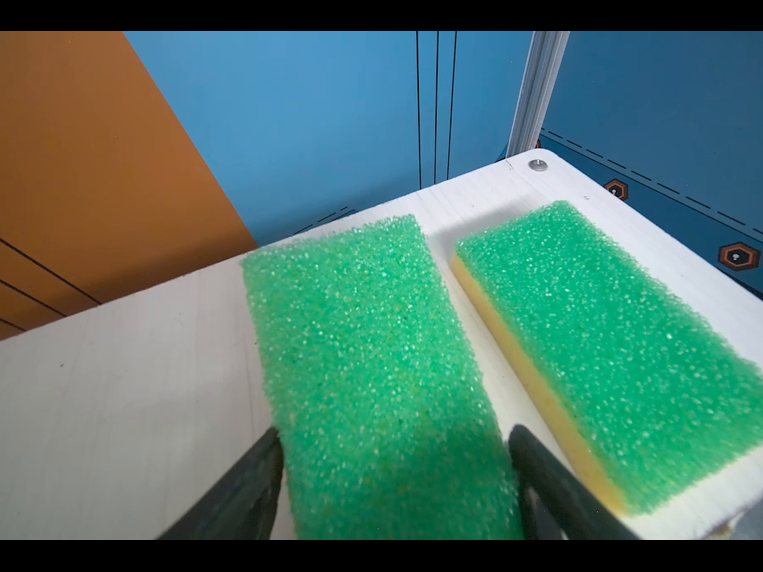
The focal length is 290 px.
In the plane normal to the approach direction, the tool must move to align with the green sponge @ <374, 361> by 1 cm to the left and 2 cm up.
